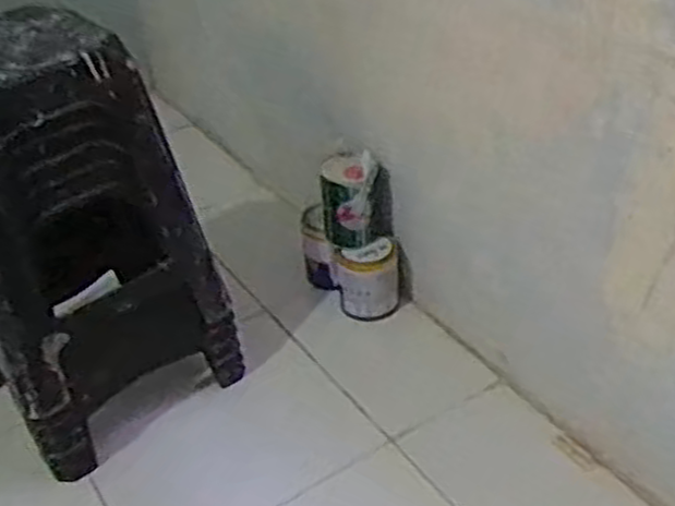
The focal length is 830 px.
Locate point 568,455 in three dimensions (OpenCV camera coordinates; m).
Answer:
(0.354, 0.310, 1.262)

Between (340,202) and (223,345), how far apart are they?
31.4cm

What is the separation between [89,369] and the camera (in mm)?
1222

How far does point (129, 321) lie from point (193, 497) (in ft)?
0.916

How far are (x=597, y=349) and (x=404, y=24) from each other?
692mm

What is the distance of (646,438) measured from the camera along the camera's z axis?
1143 millimetres

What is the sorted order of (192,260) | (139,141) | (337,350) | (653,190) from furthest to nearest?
(337,350)
(192,260)
(139,141)
(653,190)

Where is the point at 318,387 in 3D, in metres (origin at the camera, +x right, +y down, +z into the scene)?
(-0.030, 0.221, 1.367)

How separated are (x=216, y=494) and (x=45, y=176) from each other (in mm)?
508

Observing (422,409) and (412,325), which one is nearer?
(422,409)

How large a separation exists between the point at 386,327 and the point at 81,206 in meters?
0.581

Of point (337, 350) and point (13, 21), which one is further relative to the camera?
point (337, 350)

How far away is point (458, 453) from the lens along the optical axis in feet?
4.317

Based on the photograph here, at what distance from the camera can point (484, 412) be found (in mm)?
1320

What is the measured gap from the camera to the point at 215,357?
55.01 inches

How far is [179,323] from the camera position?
1.340 m

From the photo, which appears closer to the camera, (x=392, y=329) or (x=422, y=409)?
(x=422, y=409)

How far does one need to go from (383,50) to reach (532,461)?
0.751 metres

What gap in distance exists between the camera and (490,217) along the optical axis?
131.0 cm

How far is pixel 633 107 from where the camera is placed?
932 mm

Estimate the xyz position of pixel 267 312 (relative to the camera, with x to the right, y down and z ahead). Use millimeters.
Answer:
(-119, 102, 1431)

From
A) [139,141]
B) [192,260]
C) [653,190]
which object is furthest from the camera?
[192,260]

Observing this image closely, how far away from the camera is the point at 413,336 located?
1.473 metres
